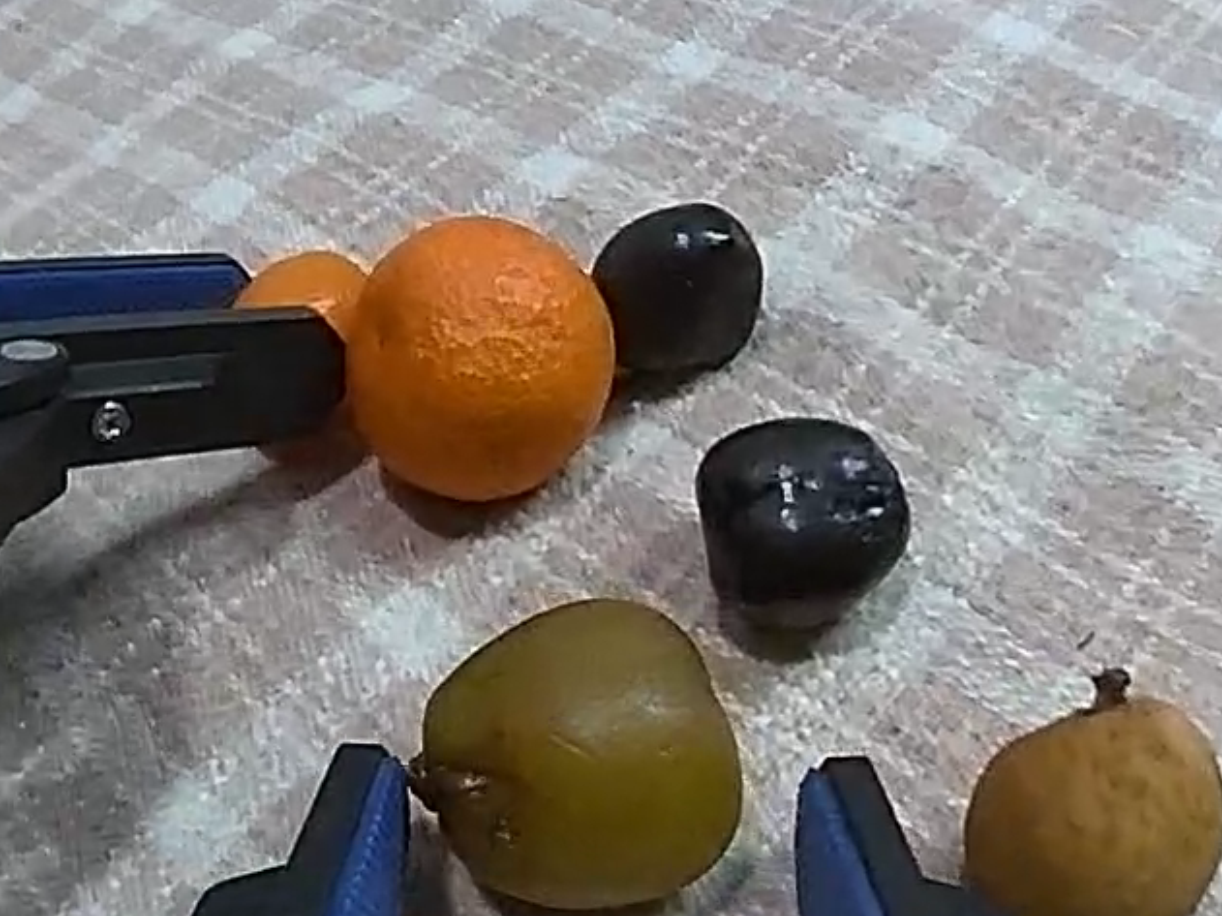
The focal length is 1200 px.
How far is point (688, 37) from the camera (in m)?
0.220
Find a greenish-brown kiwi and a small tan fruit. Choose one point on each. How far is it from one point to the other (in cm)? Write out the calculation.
Greenish-brown kiwi: pixel (581, 762), depth ≈ 11.0 cm
Small tan fruit: pixel (1097, 820), depth ≈ 10.1 cm
Offset in the image plane ≈ 4.8 cm
Depth offset = 11.0 - 10.1 = 0.9 cm
Distance = sqrt(offset in the image plane^2 + depth offset^2) = sqrt(4.8^2 + 0.9^2) = 4.9 cm
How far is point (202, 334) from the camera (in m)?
0.145
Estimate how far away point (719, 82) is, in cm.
21.0
